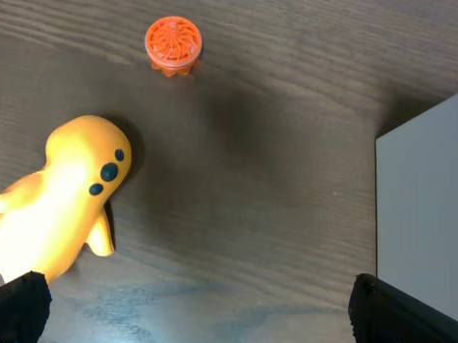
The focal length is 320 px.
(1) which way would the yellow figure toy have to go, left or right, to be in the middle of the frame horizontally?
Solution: right
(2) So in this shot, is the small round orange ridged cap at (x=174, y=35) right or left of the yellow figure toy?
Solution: right
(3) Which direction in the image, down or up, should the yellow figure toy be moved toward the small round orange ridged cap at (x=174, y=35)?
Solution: up
